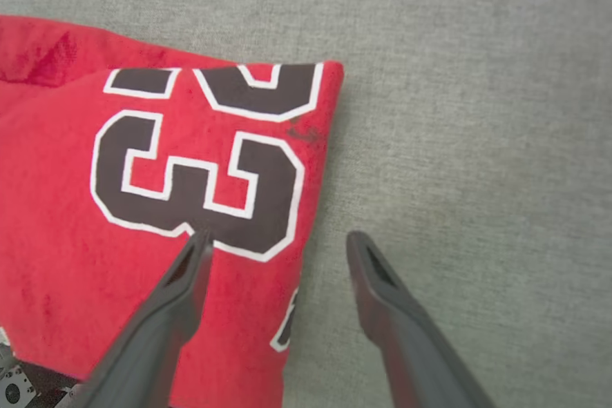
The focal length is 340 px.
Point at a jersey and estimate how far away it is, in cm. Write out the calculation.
Location: (5, 183)
Endpoints: (59, 371), (119, 35)
Span in pixels = sqrt((119 - 59)^2 + (371 - 35)^2) = 341 px
Actual span ≈ 16.0 cm
Distance = focal length * actual span / span in pixels = 340 * 16.0 / 341 = 16.0 cm
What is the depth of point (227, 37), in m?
0.157
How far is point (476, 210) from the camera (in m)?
0.130
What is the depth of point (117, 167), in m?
0.130
